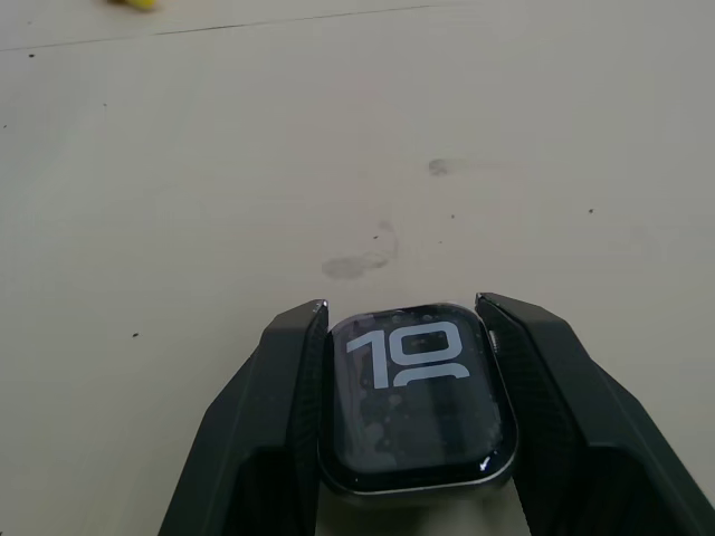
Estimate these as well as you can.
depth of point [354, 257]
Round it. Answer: 13 cm
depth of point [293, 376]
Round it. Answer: 7 cm
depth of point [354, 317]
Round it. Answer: 10 cm
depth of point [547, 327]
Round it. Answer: 7 cm
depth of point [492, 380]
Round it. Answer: 8 cm
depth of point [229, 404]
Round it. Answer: 7 cm
